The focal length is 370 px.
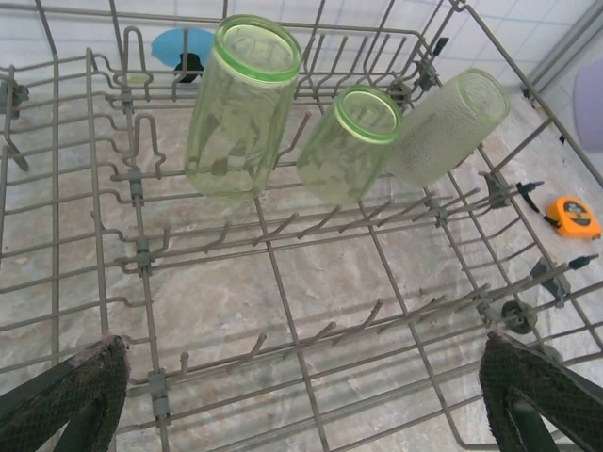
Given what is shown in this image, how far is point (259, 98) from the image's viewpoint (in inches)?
9.72

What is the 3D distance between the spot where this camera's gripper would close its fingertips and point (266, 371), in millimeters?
241

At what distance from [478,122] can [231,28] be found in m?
0.223

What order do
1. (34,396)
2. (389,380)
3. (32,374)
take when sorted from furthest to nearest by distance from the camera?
(389,380), (32,374), (34,396)

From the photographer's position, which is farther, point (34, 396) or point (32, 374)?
point (32, 374)

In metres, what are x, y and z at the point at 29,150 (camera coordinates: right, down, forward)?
(-0.268, -0.077, 0.361)

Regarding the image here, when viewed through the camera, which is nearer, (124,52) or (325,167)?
(325,167)

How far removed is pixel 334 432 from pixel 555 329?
288 mm

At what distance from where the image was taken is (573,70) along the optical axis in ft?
2.107

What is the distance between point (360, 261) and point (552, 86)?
576 millimetres

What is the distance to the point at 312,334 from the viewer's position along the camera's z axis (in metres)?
0.343

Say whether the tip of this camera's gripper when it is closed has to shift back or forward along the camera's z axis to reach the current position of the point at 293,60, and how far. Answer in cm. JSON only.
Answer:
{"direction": "forward", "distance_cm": 15.8}

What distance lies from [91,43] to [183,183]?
0.202 meters

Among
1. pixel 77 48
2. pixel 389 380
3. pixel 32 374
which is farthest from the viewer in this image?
pixel 77 48

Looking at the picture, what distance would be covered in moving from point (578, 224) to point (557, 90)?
0.331 metres

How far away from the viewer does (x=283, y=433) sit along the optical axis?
297mm

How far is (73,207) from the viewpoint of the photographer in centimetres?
34.8

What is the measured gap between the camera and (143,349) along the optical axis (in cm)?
30.2

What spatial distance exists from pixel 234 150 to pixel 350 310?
191 millimetres

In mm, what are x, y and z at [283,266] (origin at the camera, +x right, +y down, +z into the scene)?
(-17, 38, 372)

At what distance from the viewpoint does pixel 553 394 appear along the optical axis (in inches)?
2.72

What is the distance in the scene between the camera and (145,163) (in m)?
0.394

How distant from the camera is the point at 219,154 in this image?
0.964ft

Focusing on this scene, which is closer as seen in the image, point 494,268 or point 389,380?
point 389,380

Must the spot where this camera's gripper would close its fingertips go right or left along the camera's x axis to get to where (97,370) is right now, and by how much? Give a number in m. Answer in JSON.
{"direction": "left", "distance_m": 0.047}

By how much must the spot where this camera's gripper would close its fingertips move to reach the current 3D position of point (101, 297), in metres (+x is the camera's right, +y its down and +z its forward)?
(-0.136, 0.014, 0.153)

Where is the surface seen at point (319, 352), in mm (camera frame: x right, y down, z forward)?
(18, 114, 336)
